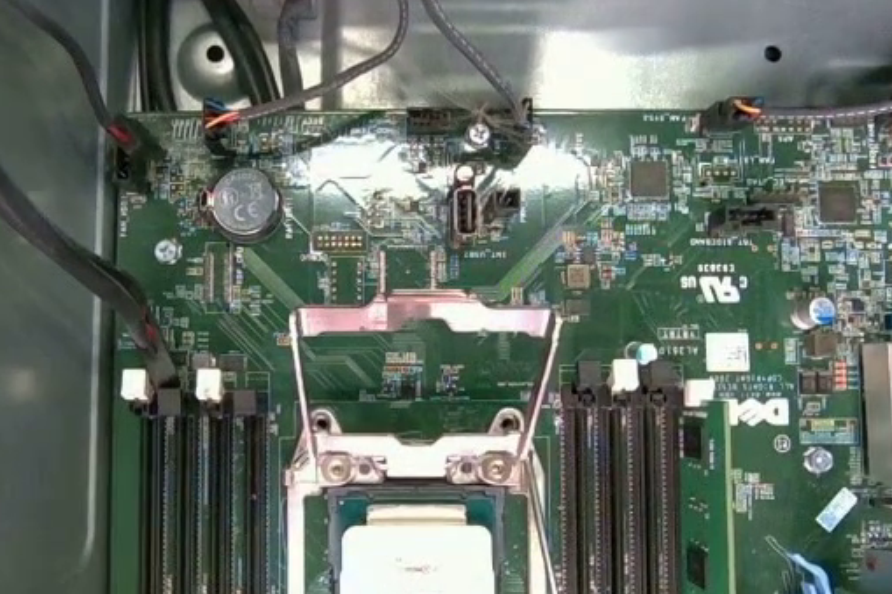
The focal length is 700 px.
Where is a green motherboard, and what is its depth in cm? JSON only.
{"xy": [642, 291], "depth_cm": 20.8}
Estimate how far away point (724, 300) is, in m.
0.208
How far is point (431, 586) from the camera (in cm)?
19.3
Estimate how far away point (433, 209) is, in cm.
21.0
